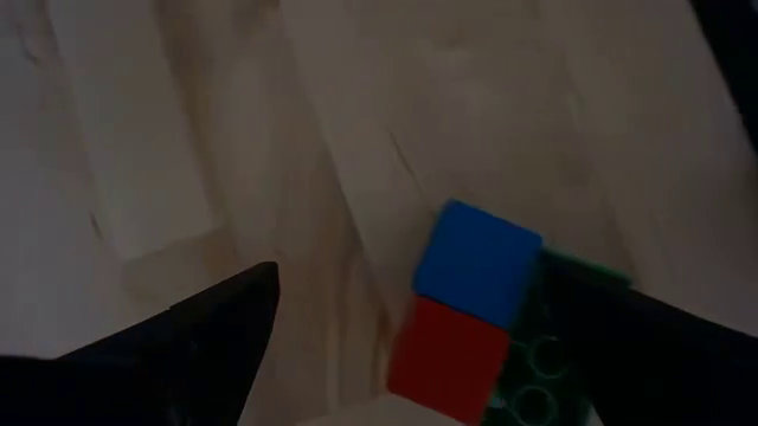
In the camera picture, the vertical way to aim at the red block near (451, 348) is down.
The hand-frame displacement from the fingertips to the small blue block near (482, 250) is 1.9 centimetres right, 0.9 centimetres up and 0.3 centimetres forward.
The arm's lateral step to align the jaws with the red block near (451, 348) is 1.0 centimetres right.
